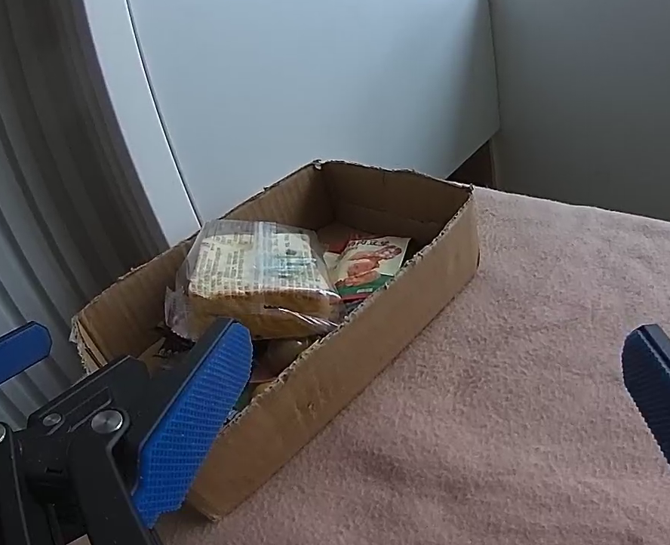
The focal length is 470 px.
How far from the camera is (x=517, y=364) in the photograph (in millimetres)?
252

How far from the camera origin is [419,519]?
19.7 centimetres

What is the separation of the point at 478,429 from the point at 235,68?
1.178 feet

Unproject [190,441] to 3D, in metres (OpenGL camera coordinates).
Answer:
(-0.030, -0.035, -0.087)

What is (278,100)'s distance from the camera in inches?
17.45

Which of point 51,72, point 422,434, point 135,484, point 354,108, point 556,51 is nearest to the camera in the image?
point 135,484

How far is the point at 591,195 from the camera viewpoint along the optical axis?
0.755 metres

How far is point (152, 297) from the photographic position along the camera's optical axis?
33.2 centimetres

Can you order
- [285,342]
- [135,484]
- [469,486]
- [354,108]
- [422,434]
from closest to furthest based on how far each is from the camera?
[135,484], [469,486], [422,434], [285,342], [354,108]

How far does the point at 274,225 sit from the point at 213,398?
0.240 meters

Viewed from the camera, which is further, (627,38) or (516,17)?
(516,17)

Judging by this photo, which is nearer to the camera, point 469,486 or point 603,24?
point 469,486

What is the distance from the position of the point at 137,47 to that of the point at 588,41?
66.2 centimetres

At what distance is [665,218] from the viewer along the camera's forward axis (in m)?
0.672

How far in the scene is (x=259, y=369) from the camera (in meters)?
0.271

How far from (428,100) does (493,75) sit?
213 mm

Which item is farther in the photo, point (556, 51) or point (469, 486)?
point (556, 51)

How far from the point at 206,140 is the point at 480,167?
2.077 feet

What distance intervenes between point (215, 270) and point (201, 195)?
172mm

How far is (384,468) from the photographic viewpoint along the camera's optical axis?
0.735 feet

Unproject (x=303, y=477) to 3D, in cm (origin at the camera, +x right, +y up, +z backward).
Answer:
(-2.1, -11.0, -23.2)

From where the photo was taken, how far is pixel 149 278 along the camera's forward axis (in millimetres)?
327

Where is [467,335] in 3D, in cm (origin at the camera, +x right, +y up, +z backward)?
(8.1, -4.1, -28.2)
